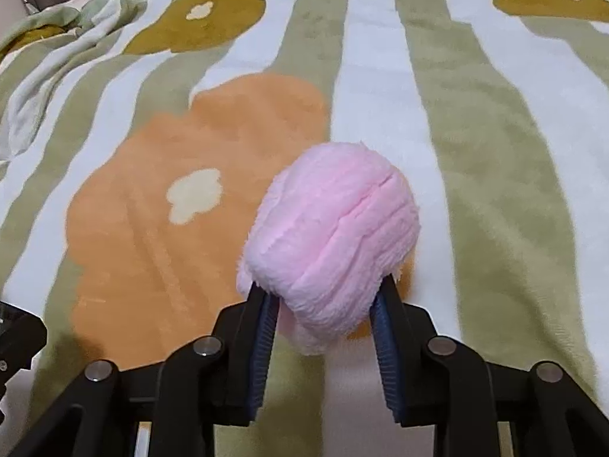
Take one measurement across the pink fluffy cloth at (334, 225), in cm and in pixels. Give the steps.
Real size ~ 5.7 cm
Edges: (281, 304), (382, 157)
Size in pixels = sqrt((382 - 281)**2 + (304 - 157)**2) = 178 px
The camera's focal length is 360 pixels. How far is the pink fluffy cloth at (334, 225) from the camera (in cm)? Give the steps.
Distance = focal length * real size / size in pixels = 360 * 5.7 / 178 = 11.5 cm
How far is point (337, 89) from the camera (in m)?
0.295
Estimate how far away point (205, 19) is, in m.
0.486
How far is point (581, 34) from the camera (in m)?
0.247
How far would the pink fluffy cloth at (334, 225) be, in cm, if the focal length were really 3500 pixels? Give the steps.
Distance = focal length * real size / size in pixels = 3500 * 5.7 / 178 = 112.1 cm
